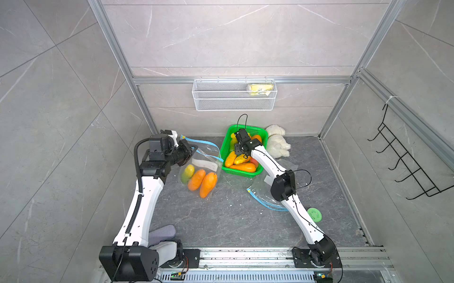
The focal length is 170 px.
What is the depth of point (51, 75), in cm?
54.0
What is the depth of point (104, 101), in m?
0.76
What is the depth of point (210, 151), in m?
0.81
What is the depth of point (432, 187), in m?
0.58
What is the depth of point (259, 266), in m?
0.74
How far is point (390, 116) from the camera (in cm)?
74.1
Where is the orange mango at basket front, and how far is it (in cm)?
(251, 167), 96.2 cm
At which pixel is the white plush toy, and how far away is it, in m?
(278, 147), 1.024 m
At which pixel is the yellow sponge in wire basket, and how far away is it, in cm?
(256, 89), 86.9 cm
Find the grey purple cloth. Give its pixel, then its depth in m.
(168, 232), 0.796 m
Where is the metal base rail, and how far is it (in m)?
(227, 265), 0.743 m
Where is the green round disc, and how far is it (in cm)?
(317, 217), 82.2 cm
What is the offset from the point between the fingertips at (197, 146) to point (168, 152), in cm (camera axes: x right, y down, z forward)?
-7.0, 2.5, -15.8
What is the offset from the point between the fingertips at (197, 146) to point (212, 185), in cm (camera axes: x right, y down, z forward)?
4.9, 19.8, 13.6
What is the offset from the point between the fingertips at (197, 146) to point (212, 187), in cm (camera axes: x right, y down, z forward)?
4.9, 20.6, 13.9
